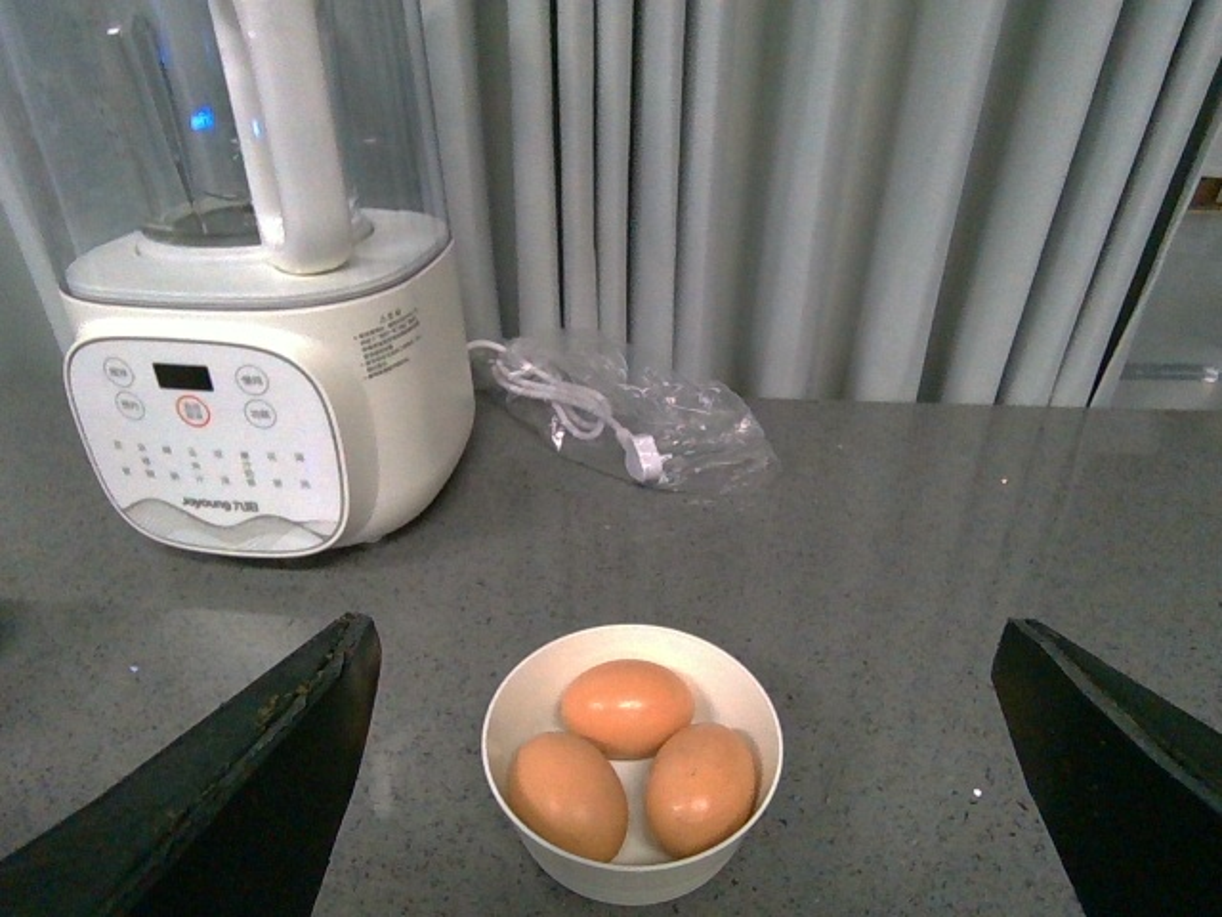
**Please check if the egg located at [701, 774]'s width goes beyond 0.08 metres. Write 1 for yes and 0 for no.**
0

